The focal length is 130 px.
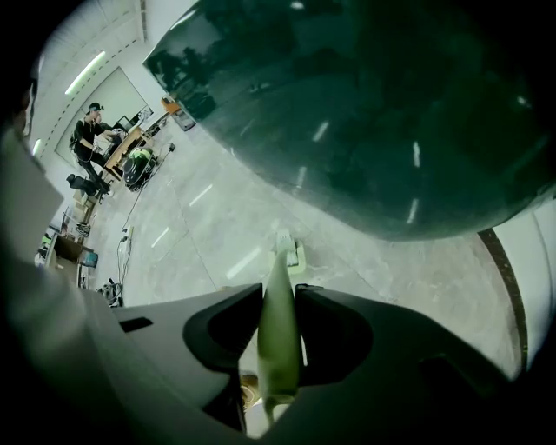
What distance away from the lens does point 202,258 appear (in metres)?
0.471

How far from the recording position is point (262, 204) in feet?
1.707

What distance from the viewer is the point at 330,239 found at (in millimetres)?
415

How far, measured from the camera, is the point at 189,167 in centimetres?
78.4

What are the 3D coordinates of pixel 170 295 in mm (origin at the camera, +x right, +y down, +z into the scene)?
(-470, 327, 424)

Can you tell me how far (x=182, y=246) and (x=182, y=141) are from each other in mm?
1263

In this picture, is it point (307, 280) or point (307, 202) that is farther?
point (307, 202)

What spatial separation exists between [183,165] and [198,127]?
27.69 inches

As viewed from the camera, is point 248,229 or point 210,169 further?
point 210,169

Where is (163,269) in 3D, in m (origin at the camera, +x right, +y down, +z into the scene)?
(-0.551, 0.236, 0.484)

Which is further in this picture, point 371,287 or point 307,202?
point 307,202

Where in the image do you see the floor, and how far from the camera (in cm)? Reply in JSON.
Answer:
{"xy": [200, 226], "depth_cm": 54.1}

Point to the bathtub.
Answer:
(391, 112)

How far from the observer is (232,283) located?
0.410 meters

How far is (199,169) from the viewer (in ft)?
2.429

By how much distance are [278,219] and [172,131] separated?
7.626 ft

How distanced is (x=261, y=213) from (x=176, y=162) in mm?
999

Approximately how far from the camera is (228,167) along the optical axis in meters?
0.673

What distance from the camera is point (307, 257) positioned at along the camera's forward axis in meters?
0.406
